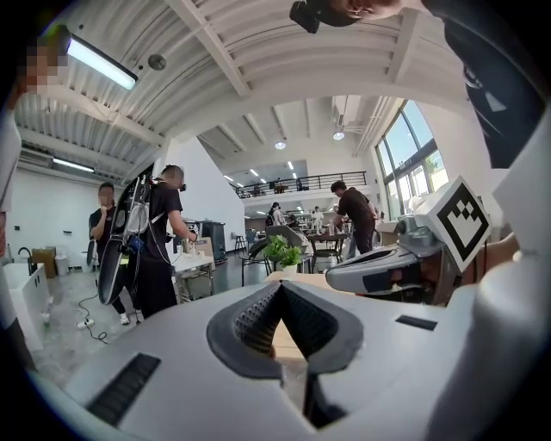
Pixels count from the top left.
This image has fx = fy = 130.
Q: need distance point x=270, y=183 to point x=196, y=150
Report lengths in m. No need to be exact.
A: About 4.8 metres, straight-line.
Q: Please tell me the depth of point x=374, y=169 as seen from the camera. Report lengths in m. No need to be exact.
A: Point x=374, y=169 sits about 5.0 metres away.
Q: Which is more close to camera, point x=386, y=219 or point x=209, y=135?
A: That's point x=386, y=219.
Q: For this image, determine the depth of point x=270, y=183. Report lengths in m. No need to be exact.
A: Around 7.4 metres.
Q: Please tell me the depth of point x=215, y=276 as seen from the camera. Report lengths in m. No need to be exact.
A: 2.1 metres or so.
